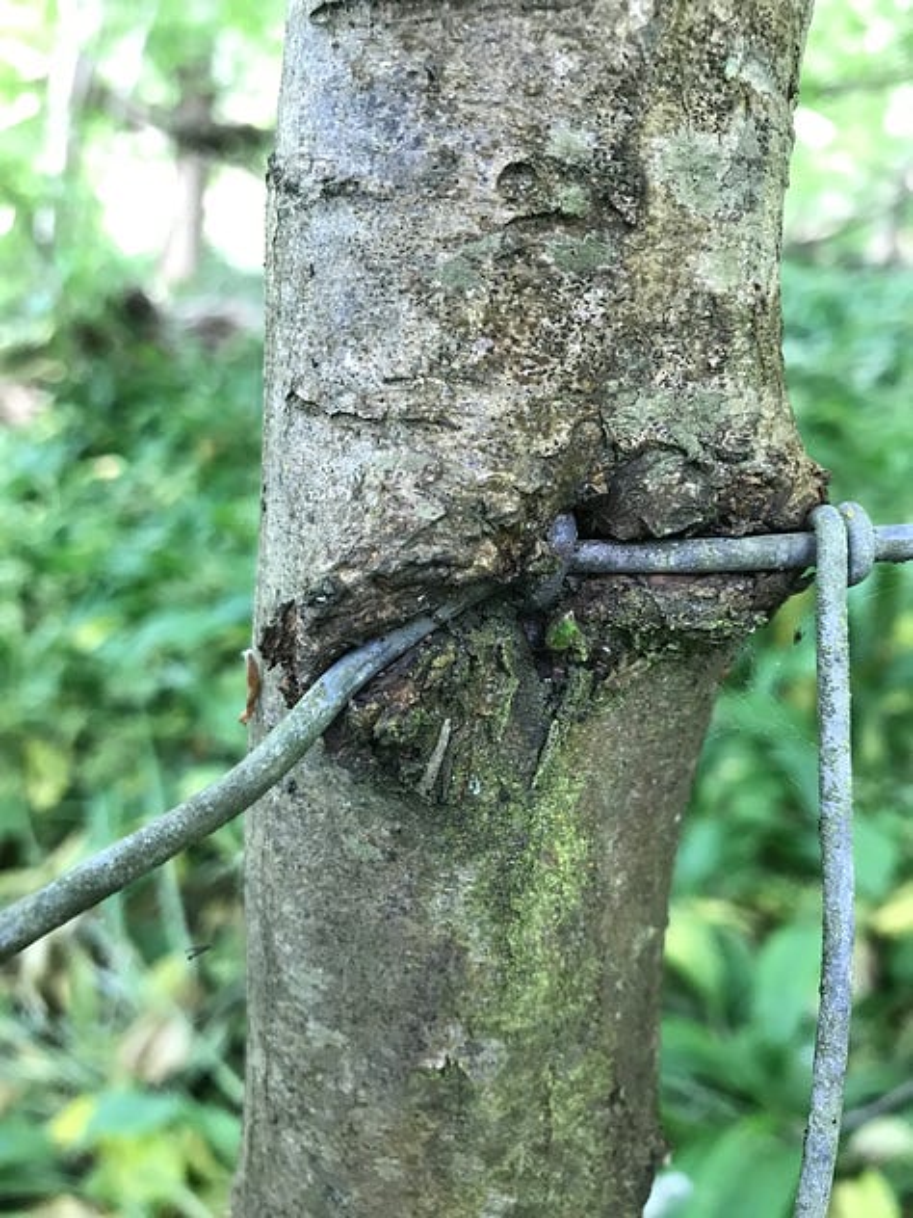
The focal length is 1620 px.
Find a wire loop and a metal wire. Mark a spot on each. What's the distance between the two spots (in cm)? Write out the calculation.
Wire loop: at (858, 540), depth ≈ 16.3 cm
Metal wire: at (831, 852), depth ≈ 15.2 cm
Offset across the image ≈ 3.0 cm
Depth offset = 16.3 - 15.2 = 1.1 cm
Distance = sqrt(offset across the image^2 + depth offset^2) = sqrt(3.0^2 + 1.1^2) = 3.2 cm
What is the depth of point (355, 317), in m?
0.151
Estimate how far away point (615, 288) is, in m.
0.151
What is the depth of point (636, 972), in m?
0.182
